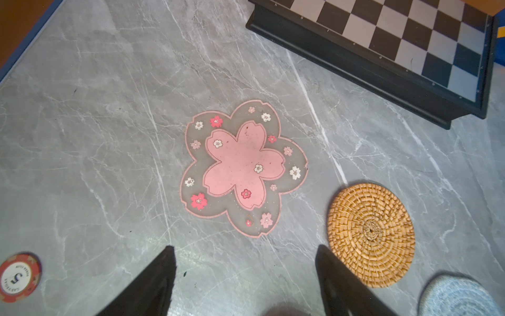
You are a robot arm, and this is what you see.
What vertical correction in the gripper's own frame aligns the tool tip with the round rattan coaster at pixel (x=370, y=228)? 7.7 cm down.
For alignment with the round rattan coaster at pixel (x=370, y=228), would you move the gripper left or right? Right.
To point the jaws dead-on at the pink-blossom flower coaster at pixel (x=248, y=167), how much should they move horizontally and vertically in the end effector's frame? 0.5 cm right; 2.0 cm down.
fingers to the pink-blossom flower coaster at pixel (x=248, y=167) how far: About 12.5 cm.
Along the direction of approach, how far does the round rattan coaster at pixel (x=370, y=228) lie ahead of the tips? About 8.6 cm.
